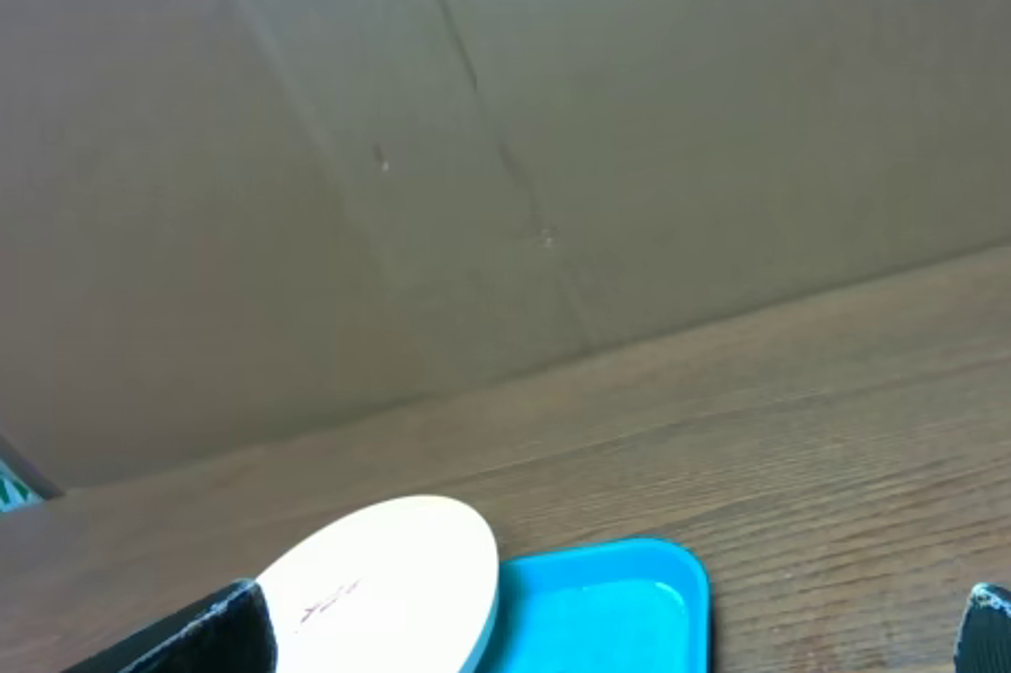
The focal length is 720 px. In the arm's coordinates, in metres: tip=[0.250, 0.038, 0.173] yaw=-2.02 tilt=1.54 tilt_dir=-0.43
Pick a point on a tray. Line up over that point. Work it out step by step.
Tray: at (619, 625)
Where the gripper would land: below the image
Offset right in the image ≈ -0.065 m
Offset up in the image ≈ 0.185 m
Image right, in the arm's axes = (cos(yaw), sin(yaw)) = (cos(-2.02), sin(-2.02)) = (-0.434, -0.901)
Image up, in the arm's axes = (-sin(yaw), cos(yaw)) = (0.901, -0.434)
Move = offset right · image right + offset up · image up = -0.065 · (-0.434, -0.901) + 0.185 · (0.901, -0.434) = (0.195, -0.022) m
Target = tip + move = (0.250, 0.038) + (0.195, -0.022) = (0.445, 0.016) m
Length of the move = √(0.195² + (-0.022)²) = 0.196 m
Lined up to begin with (within 0.02 m)? 0.196 ≥ 0.02, so no
